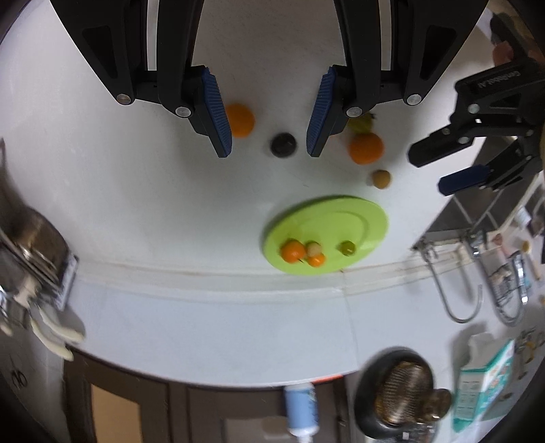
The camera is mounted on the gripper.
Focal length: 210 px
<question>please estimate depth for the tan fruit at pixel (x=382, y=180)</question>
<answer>0.247 m</answer>
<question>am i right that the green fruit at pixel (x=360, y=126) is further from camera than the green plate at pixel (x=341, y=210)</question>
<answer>No</answer>
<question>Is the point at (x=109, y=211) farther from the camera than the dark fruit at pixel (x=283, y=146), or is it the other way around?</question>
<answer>The point at (x=109, y=211)</answer>
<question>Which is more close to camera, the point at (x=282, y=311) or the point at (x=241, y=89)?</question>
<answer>The point at (x=241, y=89)</answer>
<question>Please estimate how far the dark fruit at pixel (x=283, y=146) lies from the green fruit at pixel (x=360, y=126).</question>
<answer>0.083 m</answer>
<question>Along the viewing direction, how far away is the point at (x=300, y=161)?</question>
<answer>0.244 m</answer>
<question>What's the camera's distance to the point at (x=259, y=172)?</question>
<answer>0.252 m</answer>
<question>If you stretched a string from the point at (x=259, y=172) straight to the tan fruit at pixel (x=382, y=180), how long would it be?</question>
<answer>0.161 m</answer>
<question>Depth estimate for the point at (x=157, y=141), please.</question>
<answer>0.208 m</answer>
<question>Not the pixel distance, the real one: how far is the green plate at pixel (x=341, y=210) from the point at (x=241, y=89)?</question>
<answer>0.216 m</answer>
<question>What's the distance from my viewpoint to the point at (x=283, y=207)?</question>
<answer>0.299 m</answer>
